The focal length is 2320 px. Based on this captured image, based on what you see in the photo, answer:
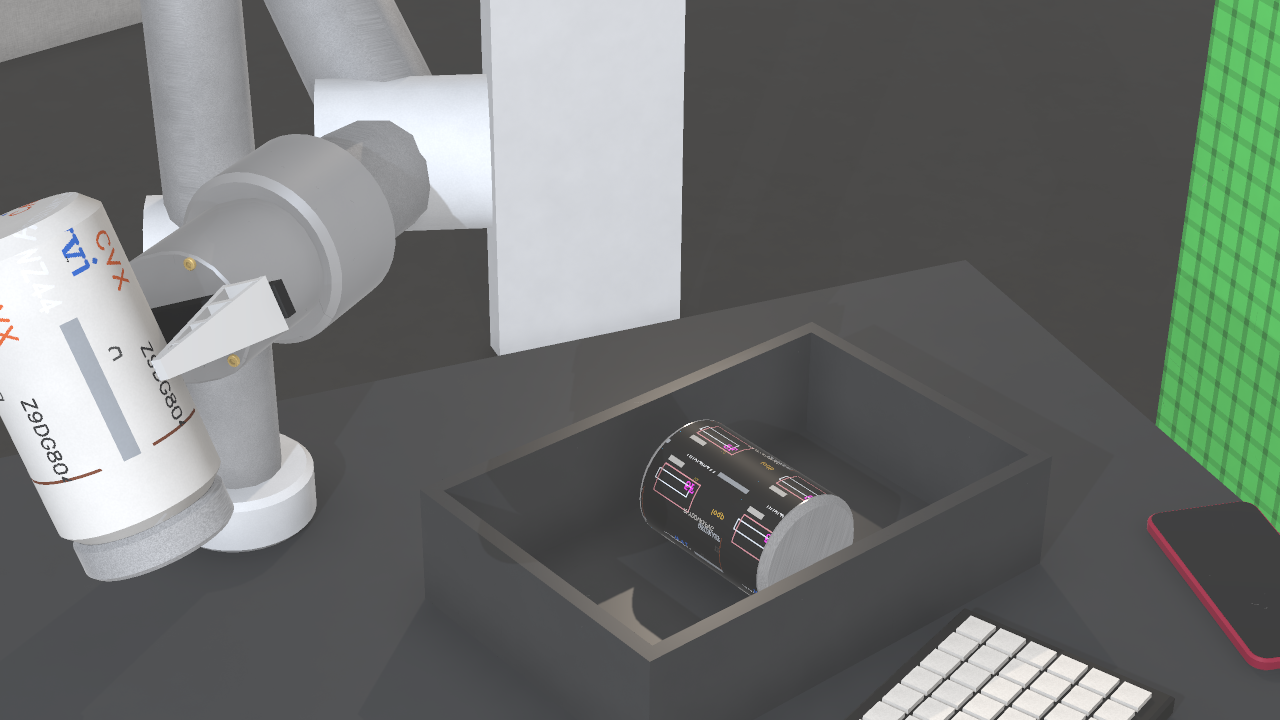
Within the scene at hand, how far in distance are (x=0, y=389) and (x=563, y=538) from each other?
1.978 feet

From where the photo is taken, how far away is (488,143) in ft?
3.23

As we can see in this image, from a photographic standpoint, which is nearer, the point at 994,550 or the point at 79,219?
the point at 79,219

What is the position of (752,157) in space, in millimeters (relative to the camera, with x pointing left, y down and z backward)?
(-189, -340, -3903)

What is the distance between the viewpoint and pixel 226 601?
133.0 cm

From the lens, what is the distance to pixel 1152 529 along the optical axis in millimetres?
1387

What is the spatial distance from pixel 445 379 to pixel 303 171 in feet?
2.08

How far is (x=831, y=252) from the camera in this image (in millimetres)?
3611

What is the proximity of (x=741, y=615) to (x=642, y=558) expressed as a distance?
0.17 m

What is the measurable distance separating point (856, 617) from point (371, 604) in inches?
10.96

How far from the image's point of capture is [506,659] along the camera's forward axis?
4.204ft

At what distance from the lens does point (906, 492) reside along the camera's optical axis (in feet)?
4.68

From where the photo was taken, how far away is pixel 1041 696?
1.23 metres

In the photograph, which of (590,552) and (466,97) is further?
(590,552)

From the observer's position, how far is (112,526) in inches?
32.18

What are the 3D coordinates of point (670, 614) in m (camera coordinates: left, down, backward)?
(-0.017, 0.144, -1.317)

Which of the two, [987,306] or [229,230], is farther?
[987,306]
